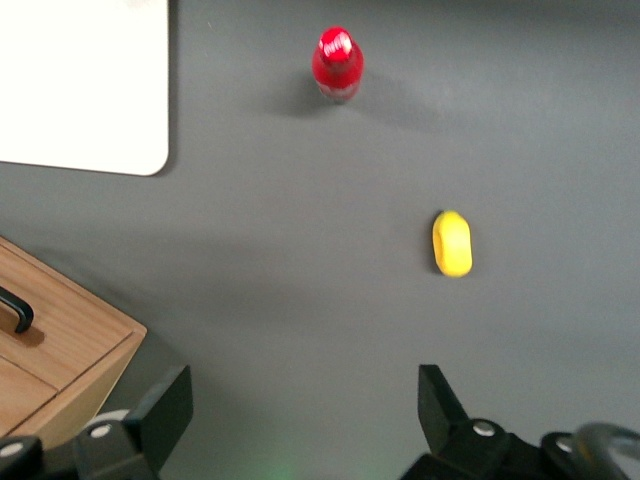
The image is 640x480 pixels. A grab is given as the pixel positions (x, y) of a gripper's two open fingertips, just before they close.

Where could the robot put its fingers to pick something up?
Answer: [[425, 244], [472, 239]]

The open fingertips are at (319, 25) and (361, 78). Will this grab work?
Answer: Yes

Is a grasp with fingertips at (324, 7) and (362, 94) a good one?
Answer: Yes

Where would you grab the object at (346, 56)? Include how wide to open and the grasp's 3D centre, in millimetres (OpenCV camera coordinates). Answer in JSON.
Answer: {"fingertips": [[317, 87], [357, 26]], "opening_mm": 60, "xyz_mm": [11, -158, 332]}

